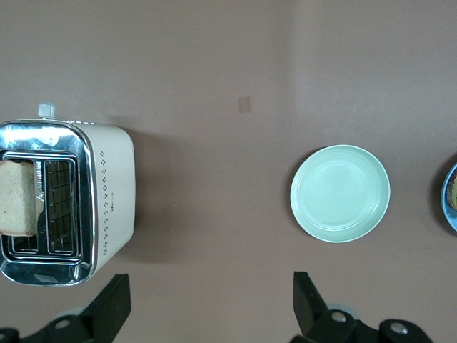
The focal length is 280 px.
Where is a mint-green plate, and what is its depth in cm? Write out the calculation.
Location: (340, 192)
Endpoints: (290, 194), (389, 194)
Span in pixels = 389 - 290 = 99 px
Actual span ~ 19.8 cm
Depth = focal length * actual span / span in pixels = 280 * 19.8 / 99 = 56.0 cm
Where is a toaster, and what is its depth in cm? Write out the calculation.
Location: (83, 160)
Endpoints: (67, 121), (67, 285)
Span in pixels = 285 - 121 = 164 px
Actual span ~ 24.4 cm
Depth = focal length * actual span / span in pixels = 280 * 24.4 / 164 = 41.7 cm
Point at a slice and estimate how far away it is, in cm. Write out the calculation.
Location: (18, 212)
Endpoints: (18, 163), (18, 235)
Span in pixels = 235 - 163 = 72 px
Actual span ~ 10.3 cm
Depth = focal length * actual span / span in pixels = 280 * 10.3 / 72 = 40.1 cm
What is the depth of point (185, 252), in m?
0.59
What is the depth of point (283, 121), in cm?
55.5
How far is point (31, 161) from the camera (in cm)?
39.5
